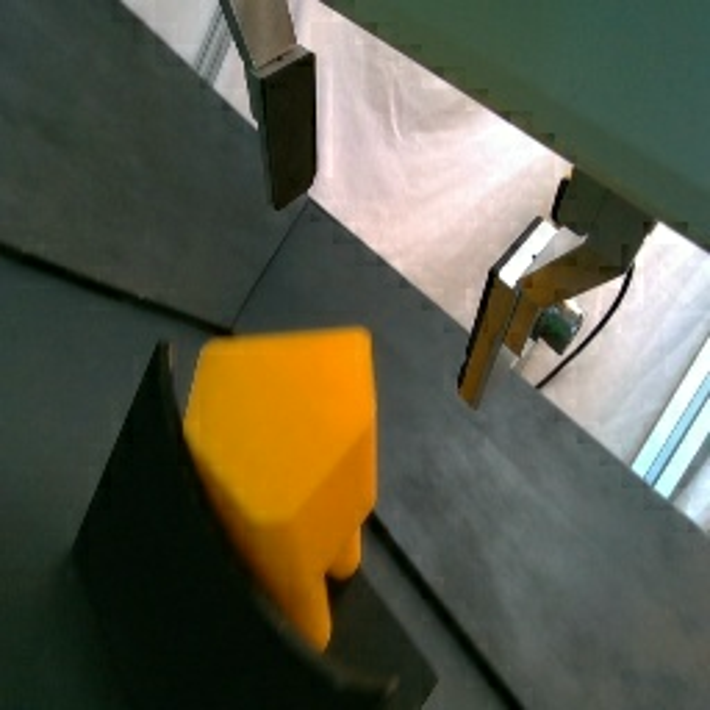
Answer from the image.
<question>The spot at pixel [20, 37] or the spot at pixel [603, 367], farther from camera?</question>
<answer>The spot at pixel [603, 367].</answer>
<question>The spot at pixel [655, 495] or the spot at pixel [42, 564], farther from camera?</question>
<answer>The spot at pixel [655, 495].</answer>
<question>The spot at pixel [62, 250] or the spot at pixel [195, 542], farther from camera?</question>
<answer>The spot at pixel [62, 250].</answer>
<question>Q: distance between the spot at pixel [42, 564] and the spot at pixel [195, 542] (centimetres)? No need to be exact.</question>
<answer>About 7 cm.</answer>
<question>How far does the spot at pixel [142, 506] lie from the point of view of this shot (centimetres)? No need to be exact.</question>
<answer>About 15 cm.</answer>
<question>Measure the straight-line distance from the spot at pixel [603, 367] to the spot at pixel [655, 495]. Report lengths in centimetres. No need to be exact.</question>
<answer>About 15 cm.</answer>
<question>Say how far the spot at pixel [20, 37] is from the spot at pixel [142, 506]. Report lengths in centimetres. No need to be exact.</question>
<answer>About 32 cm.</answer>
